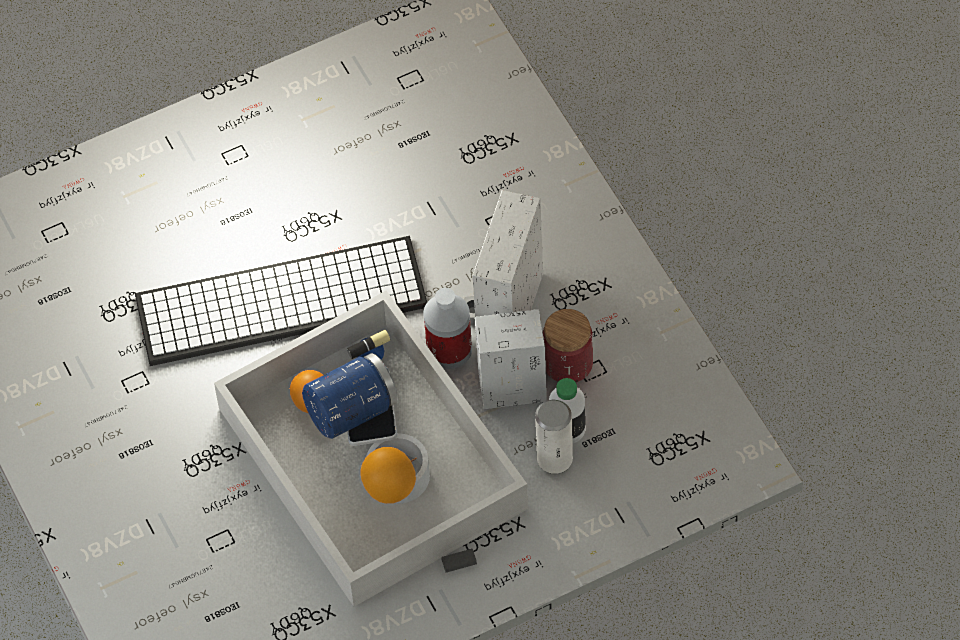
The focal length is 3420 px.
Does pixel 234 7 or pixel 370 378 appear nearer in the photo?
pixel 370 378

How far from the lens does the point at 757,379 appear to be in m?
5.923

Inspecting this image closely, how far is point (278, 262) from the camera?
208.40 inches

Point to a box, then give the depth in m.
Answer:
(510, 257), 5.034 m

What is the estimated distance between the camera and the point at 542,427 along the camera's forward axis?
4967 mm

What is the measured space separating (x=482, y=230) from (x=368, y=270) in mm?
194

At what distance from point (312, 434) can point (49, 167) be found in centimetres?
65.9

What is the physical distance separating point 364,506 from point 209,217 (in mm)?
581

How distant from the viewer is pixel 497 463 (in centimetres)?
502.7

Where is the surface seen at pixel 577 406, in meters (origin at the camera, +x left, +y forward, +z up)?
(-0.143, 5.029, -0.127)

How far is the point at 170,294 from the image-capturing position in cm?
524.8

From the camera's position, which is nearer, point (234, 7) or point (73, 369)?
point (73, 369)

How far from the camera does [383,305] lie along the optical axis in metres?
5.173

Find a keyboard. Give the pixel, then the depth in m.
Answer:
[275,300], 5.236 m

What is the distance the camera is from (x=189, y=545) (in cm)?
503.2

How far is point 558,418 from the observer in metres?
4.970

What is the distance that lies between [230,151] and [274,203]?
0.125m

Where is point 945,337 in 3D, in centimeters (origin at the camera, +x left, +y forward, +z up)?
(-81.1, 595.5, -3.0)

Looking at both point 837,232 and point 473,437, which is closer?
point 473,437
